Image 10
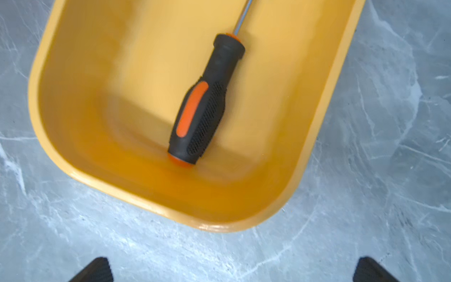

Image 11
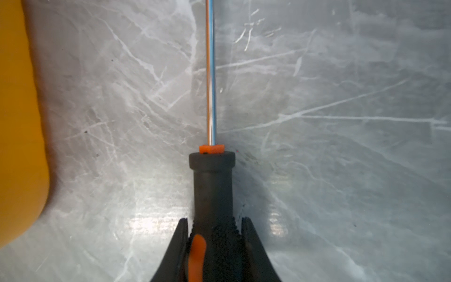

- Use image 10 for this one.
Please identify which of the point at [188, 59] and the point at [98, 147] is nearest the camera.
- The point at [98, 147]
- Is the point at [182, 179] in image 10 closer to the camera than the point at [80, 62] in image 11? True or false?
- False
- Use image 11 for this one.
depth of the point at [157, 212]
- 4.3 in
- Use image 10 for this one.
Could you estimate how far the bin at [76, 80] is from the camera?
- 6.6 in
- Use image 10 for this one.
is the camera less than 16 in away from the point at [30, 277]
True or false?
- True
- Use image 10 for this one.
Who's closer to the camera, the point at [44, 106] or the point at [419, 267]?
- The point at [44, 106]
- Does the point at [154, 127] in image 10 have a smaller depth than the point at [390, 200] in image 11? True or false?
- False
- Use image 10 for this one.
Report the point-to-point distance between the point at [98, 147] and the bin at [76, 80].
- 1.7 in
